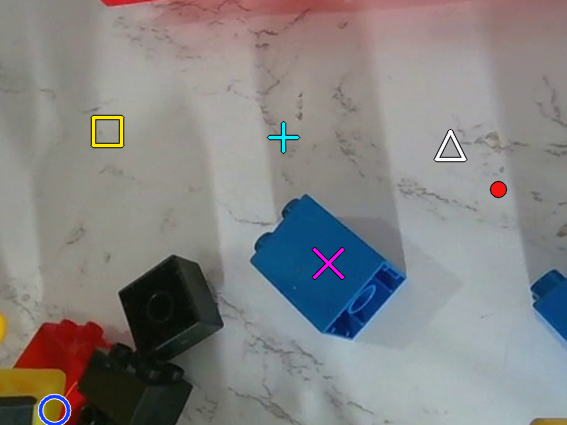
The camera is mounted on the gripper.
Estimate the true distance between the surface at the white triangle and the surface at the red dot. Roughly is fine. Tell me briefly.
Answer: Around 1 inch, point to point.
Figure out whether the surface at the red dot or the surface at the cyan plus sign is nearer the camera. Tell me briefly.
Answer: The surface at the red dot, it seems.
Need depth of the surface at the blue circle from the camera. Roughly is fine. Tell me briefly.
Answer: Roughly 7 inches.
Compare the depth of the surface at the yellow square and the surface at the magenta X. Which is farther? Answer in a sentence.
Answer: The surface at the yellow square is more distant.
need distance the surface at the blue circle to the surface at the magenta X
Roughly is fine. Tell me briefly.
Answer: ~4 inches
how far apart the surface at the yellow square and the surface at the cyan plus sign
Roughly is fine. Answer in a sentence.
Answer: It comes to 4 inches.
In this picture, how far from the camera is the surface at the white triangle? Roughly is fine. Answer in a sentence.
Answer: That's 8 inches.
